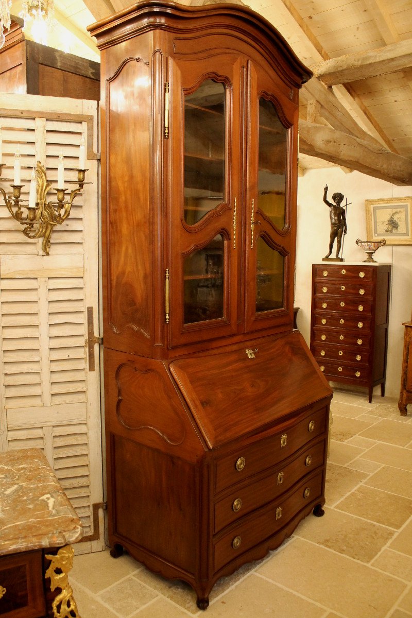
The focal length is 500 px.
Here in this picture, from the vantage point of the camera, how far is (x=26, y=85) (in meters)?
2.16

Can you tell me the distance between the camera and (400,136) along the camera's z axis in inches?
188

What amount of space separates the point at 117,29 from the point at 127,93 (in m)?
0.25

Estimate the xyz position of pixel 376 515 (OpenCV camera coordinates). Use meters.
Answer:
(0.94, 1.13, 2.78)

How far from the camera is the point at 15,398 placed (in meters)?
2.20

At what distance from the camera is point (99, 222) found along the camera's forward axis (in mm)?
2240

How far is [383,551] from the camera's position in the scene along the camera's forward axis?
244 centimetres

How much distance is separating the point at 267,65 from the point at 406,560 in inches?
94.7

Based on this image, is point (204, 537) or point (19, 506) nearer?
point (19, 506)

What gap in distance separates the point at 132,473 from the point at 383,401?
3480 mm

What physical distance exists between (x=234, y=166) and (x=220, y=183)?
0.10 metres

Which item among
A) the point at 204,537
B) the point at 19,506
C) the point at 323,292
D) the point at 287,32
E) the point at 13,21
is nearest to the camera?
the point at 19,506

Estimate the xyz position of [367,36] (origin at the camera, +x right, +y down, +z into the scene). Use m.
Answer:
(1.23, -2.07, 3.84)

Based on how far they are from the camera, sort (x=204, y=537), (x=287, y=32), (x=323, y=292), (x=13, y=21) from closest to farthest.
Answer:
(x=204, y=537), (x=13, y=21), (x=287, y=32), (x=323, y=292)

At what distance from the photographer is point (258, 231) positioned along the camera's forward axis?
7.80 ft

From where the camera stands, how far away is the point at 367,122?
15.2 feet

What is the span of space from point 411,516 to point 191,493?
151 centimetres

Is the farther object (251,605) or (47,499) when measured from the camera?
(251,605)

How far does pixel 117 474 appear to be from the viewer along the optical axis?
2.27 meters

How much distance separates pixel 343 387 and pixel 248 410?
3.45 metres

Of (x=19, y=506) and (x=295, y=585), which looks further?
(x=295, y=585)

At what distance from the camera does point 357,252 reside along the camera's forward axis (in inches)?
212

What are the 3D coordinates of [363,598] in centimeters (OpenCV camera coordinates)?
(65, 120, 209)
